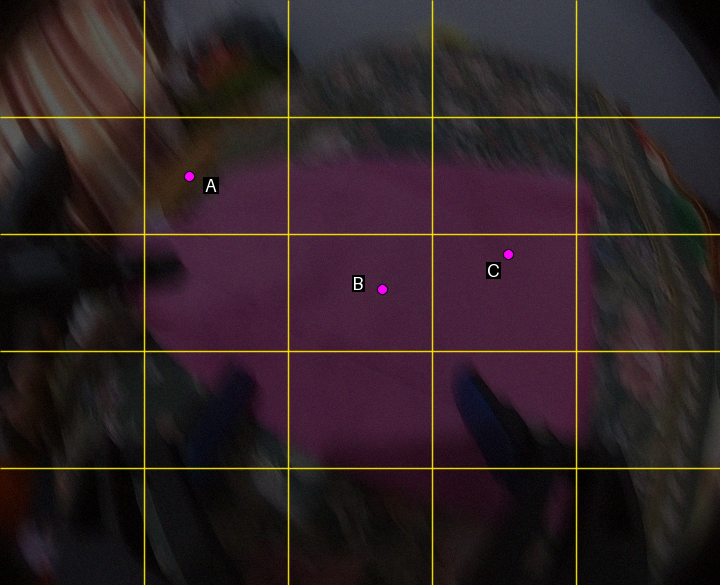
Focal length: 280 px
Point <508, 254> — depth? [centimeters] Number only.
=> 15.1
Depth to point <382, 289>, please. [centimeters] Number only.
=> 14.3
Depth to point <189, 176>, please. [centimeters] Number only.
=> 57.0
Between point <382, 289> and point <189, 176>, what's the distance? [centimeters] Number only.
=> 67.8
